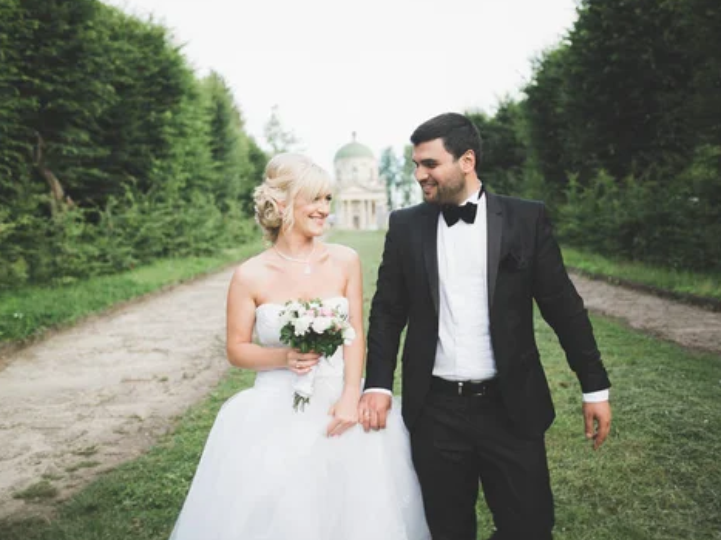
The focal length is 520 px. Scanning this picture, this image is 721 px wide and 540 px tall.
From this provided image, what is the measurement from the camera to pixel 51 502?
405 centimetres

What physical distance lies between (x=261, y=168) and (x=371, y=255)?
59.7 feet

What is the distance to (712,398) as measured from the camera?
18.1 feet

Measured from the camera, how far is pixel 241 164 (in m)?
32.6

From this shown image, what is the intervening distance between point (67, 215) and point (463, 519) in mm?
13667

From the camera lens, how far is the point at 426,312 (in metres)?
2.61

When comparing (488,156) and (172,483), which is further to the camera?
(488,156)

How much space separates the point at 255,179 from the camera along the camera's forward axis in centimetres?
3841

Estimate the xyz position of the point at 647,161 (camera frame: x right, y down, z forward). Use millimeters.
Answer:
(9319, -3540, 17067)

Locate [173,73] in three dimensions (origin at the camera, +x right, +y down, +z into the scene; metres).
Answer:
(-7.30, -7.69, 20.22)

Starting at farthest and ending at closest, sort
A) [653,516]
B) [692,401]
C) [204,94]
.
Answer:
[204,94] → [692,401] → [653,516]

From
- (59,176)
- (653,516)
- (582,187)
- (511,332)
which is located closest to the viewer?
(511,332)

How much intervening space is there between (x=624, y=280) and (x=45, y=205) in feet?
52.1

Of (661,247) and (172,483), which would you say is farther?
(661,247)

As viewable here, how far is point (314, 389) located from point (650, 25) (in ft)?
59.1

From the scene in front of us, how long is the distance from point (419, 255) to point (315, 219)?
71 cm

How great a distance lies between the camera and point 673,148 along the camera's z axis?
1651cm

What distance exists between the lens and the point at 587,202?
1840 cm

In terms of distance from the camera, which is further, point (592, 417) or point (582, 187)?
point (582, 187)

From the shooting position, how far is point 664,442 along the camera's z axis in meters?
4.68

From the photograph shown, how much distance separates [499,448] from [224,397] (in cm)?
445

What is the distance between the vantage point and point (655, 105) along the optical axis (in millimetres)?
16459

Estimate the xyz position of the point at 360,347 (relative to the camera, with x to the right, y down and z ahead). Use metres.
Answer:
(0.00, 0.45, 3.06)
